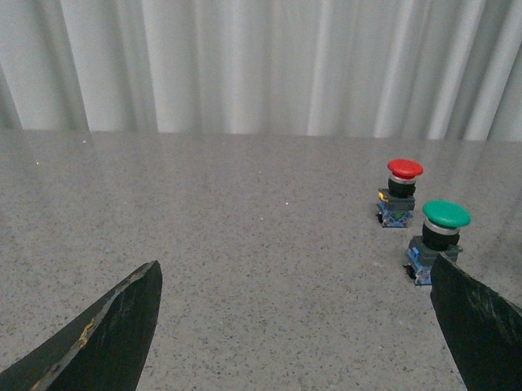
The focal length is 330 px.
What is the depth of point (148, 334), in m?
0.09
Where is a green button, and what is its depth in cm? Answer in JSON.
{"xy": [449, 215], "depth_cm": 27.6}
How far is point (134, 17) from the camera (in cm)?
60.4
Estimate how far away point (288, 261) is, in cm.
33.3
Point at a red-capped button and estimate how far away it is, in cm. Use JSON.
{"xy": [404, 169], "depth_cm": 35.5}
